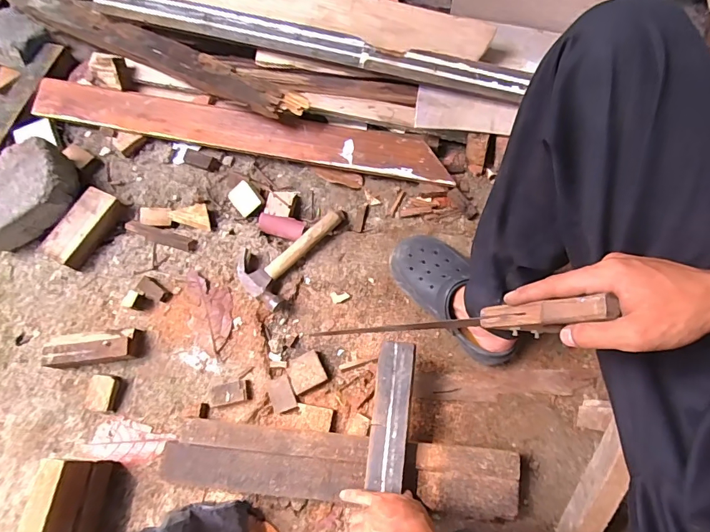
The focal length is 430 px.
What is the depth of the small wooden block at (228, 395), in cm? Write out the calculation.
Edge pixels: (207, 398), (248, 389)
True span ≈ 7.2 cm
Apparent span = √((248 − 207)² + (398 − 389)²) = 42 px
Distance from the camera = focal length × true span / apparent span = 430 × 7.2 / 42 = 73.7 cm
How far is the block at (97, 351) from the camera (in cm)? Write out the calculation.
Edge pixels: (41, 354), (142, 343)
True span ≈ 17.7 cm
Apparent span = √((142 − 41)² + (354 − 343)²) = 102 px
Distance from the camera = focal length × true span / apparent span = 430 × 17.7 / 102 = 74.6 cm
